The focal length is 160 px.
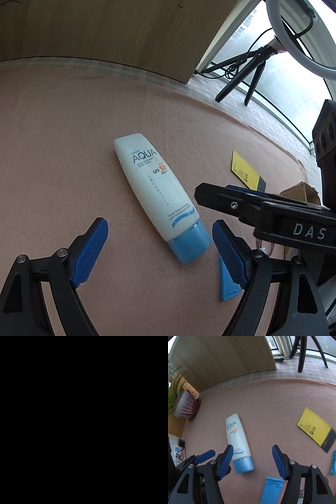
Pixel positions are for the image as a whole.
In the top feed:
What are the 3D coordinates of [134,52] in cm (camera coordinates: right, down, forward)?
(-5.8, -21.1, 22.9)

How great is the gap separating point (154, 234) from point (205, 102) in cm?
23.6

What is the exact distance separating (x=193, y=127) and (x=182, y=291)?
22.1 cm

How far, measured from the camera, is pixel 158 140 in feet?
0.646

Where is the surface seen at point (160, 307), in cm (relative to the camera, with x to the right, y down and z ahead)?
(-0.5, 13.9, 11.4)

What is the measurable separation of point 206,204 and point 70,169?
0.429ft

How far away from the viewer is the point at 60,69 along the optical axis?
182mm

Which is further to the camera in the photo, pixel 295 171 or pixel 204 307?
pixel 295 171

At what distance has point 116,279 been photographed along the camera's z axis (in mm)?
112

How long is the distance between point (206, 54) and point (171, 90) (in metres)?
0.196

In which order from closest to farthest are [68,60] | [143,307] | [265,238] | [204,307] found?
1. [265,238]
2. [143,307]
3. [204,307]
4. [68,60]

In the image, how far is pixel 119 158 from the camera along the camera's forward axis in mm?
149

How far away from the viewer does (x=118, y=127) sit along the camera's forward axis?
180 mm

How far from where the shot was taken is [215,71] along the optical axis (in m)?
0.379

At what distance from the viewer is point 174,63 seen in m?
0.256

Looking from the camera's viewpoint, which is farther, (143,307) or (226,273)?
(226,273)

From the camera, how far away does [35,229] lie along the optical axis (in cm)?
9.8
